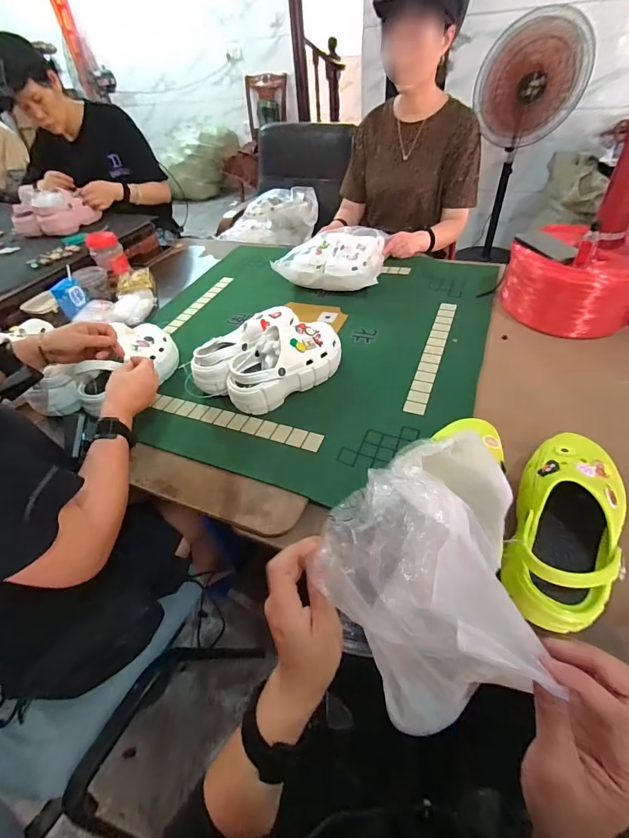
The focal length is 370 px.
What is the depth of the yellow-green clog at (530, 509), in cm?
45.3
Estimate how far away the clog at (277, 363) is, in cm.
73.2
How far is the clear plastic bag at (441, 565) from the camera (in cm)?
32.3
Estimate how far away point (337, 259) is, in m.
0.98
